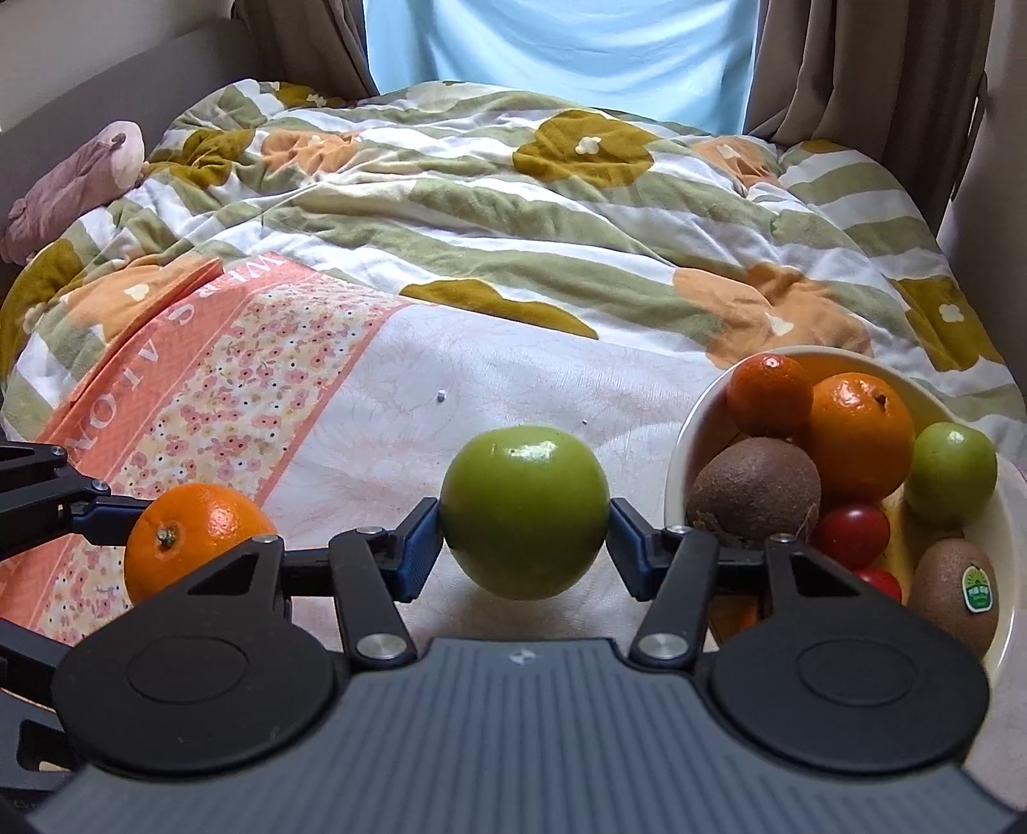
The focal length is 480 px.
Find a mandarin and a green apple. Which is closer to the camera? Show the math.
Mandarin: at (857, 435), depth ≈ 16.0 cm
Green apple: at (526, 493), depth ≈ 12.4 cm
Compare the depths: 12.4 < 16.0
Closer to the camera: green apple
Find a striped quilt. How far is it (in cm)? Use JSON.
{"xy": [626, 229], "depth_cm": 67.8}
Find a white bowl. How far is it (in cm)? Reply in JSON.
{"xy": [707, 430], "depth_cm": 18.4}
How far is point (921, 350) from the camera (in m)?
0.499
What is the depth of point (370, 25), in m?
1.131
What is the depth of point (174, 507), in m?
0.118
